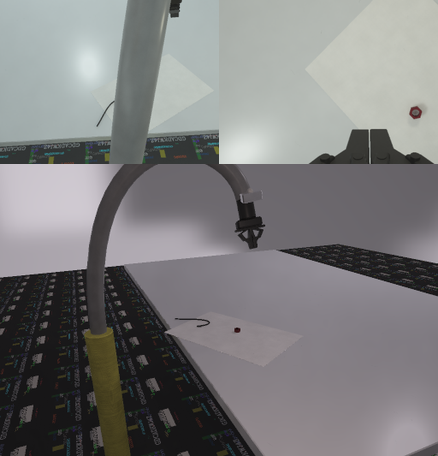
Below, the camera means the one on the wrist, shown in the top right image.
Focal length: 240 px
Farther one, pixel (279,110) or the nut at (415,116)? pixel (279,110)
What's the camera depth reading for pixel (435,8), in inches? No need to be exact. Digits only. 15
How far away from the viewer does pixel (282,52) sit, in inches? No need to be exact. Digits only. 18
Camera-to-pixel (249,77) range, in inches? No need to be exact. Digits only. 19
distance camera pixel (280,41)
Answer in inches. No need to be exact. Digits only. 18
